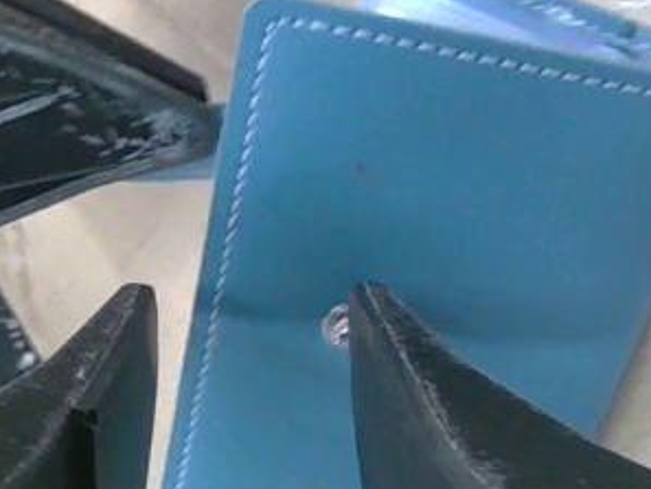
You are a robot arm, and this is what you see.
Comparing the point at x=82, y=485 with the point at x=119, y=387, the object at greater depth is the point at x=119, y=387.
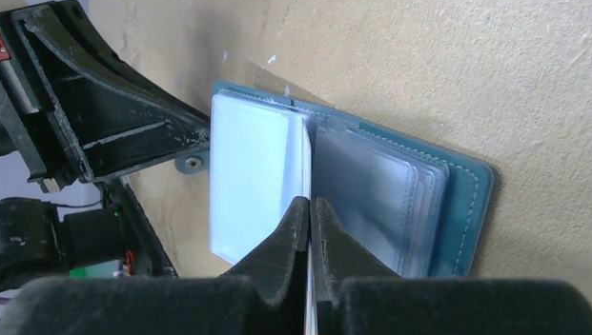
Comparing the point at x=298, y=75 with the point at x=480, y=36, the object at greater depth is the point at x=298, y=75.
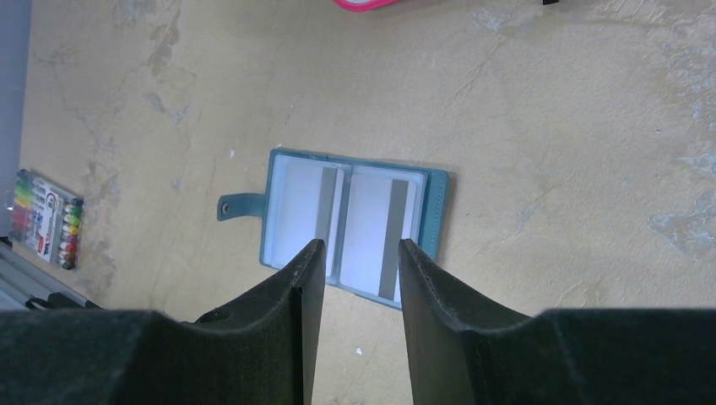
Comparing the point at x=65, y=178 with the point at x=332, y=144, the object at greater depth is the point at x=65, y=178.
